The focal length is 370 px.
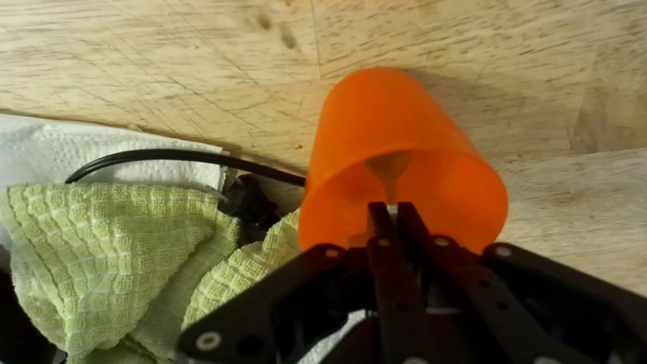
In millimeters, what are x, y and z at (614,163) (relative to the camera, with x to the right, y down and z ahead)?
(170, -12, 218)

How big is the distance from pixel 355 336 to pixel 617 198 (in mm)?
230

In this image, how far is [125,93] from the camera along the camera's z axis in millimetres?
188

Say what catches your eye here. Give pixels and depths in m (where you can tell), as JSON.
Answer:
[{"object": "green cloth", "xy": [101, 247], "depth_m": 0.193}, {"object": "black cable", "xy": [187, 156]}, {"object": "spoon", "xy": [388, 169]}]

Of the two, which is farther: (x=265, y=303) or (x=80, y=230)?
(x=80, y=230)

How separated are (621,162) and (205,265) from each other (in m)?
0.251

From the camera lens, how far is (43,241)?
194 mm

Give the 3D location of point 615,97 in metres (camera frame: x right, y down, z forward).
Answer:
(0.152, -0.046, 0.195)

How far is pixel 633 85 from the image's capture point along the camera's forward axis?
191 mm

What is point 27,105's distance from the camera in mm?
191

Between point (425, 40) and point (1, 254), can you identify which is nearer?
point (425, 40)

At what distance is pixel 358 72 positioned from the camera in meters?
0.182

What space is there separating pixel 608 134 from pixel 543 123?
40 mm

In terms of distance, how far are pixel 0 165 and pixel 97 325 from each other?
0.098 meters

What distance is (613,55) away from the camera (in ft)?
0.598

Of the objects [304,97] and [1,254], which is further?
[1,254]

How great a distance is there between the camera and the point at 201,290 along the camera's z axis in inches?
7.60

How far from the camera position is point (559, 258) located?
0.263 meters
